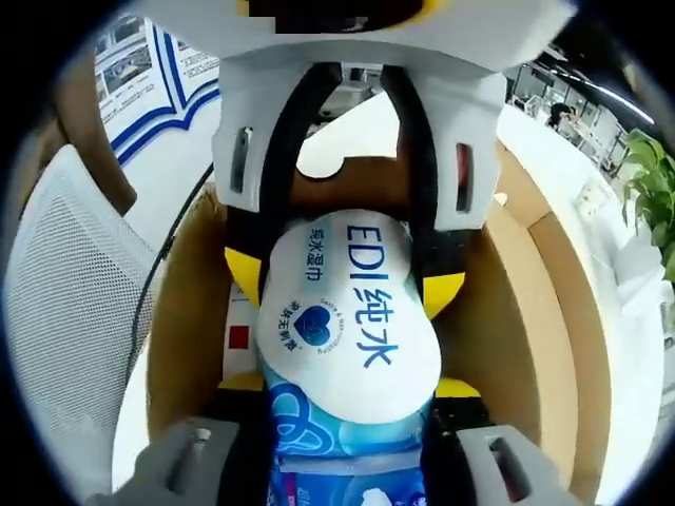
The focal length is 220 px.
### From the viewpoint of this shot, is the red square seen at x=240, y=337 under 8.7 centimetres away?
no

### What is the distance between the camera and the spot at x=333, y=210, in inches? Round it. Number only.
6

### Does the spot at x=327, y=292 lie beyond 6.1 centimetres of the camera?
yes

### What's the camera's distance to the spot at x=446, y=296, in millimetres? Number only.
103

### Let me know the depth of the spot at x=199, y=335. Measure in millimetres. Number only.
98

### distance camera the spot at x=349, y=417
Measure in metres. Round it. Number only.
0.07

